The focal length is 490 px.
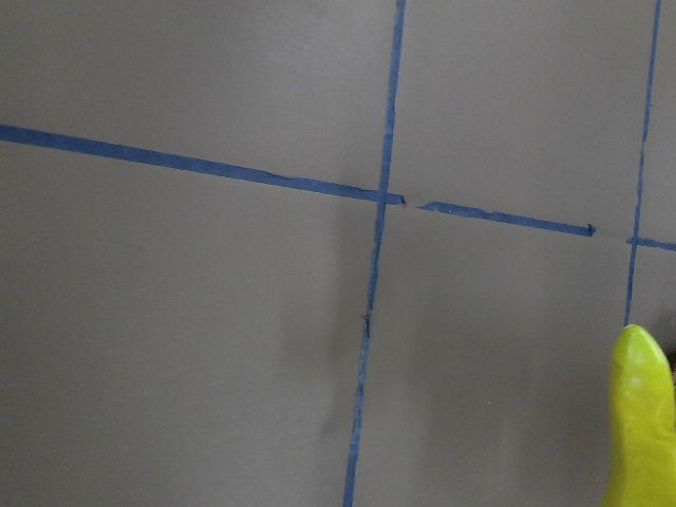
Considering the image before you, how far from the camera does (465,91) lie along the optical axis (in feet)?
1.610

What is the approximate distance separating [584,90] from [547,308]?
0.861 ft

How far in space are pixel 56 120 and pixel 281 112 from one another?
0.161m

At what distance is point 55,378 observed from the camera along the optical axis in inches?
12.88

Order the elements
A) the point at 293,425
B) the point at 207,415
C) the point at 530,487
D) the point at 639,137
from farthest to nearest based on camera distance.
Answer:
the point at 639,137, the point at 530,487, the point at 293,425, the point at 207,415

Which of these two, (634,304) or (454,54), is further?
(634,304)

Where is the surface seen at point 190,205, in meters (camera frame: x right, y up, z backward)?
(-0.110, 0.038, -0.366)

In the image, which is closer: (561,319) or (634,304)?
(561,319)

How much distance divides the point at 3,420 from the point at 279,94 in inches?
11.86

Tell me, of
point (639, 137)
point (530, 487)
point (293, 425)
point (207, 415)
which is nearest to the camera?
point (207, 415)

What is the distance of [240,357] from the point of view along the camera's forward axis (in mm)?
388

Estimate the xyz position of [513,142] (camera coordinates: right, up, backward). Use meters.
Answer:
(0.187, 0.122, -0.525)

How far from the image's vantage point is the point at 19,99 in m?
0.312

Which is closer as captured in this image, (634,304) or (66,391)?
(66,391)

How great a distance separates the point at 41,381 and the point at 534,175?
49.9 centimetres

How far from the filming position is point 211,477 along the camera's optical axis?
38.0 cm

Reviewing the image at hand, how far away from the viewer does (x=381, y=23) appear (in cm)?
44.0

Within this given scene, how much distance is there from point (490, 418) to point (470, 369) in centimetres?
6.4

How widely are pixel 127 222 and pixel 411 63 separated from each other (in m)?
0.289

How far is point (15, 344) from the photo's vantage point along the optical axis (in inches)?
12.43

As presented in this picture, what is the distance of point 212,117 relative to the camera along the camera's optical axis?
0.371m

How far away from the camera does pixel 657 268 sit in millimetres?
663

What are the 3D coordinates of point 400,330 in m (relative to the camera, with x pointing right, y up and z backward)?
(0.059, -0.069, -0.462)
